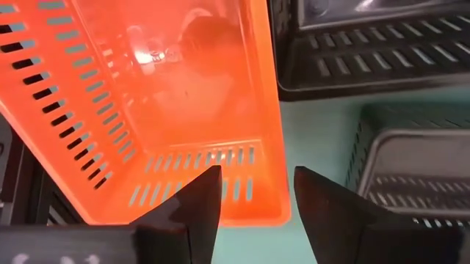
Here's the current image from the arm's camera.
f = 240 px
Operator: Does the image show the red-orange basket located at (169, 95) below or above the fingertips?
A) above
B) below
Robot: A) above
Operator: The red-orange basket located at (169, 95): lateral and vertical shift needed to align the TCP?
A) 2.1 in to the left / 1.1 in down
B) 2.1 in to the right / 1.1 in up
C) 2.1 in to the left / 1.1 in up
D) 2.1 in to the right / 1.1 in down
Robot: C) 2.1 in to the left / 1.1 in up
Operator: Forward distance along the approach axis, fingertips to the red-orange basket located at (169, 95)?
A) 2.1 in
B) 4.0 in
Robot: A) 2.1 in
